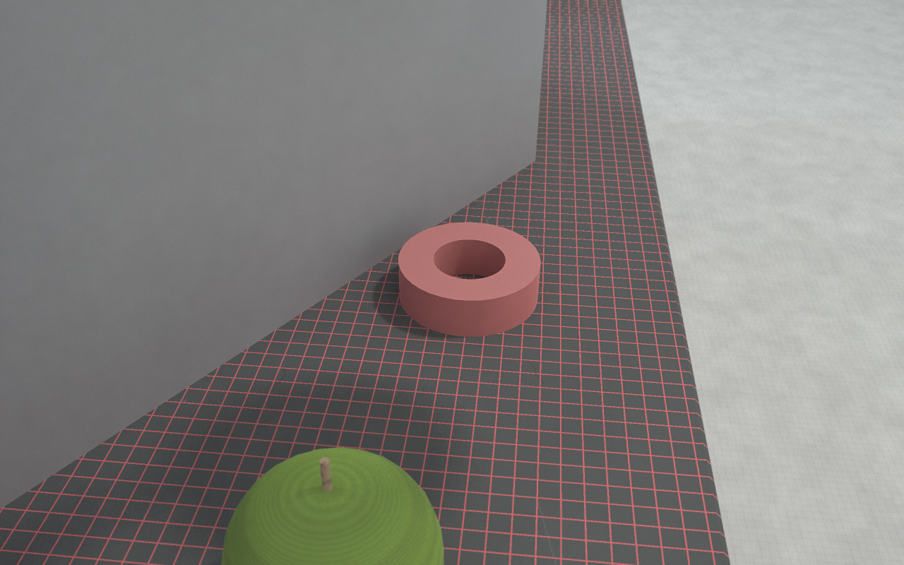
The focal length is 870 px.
**From where the camera is, is the point at column 100, row 169 the more distant one compared to the point at column 551, row 244?**
Nope.

**Can you tell how far the point at column 874, row 110 is from the camera, in inches? Leave out the unit.**
87.2

**Judging from the image, how far is the point at column 551, row 244 from the point at column 100, row 169, in inches? Leave out the unit.**
8.8

**Between the point at column 851, row 546 and the point at column 874, row 110, what's the distance, in inches? Leave out the unit.**
58.2

**Is the point at column 799, row 352 at less than 140 inches from the camera?**
Yep.

**Please determine how far apart the point at column 408, row 233 and the point at column 108, row 441 are. (Unit: inches) Leave out the unit.**
6.8

**Who is nearer to the camera, the point at column 408, row 233 or the point at column 108, row 441?**
point at column 108, row 441

**Camera distance of the point at column 851, row 546, in inches? Leave out the unit.**
43.1

